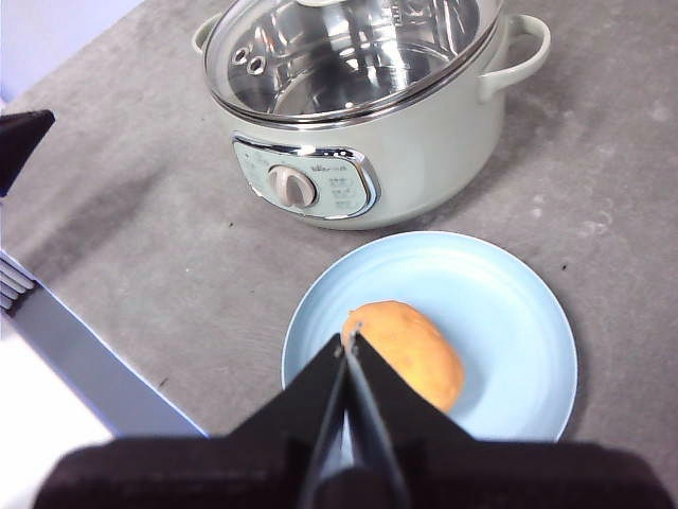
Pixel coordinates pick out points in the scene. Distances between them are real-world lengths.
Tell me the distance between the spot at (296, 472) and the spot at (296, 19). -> approximately 16.8 inches
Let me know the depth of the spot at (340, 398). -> approximately 4.4 inches
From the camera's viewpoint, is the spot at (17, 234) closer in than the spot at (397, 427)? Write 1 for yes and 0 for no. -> 0
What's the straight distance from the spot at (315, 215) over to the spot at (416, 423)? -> approximately 12.2 inches
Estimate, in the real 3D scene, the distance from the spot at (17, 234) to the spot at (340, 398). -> approximately 22.2 inches
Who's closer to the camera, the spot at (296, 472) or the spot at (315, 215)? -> the spot at (296, 472)
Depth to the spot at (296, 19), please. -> approximately 16.5 inches
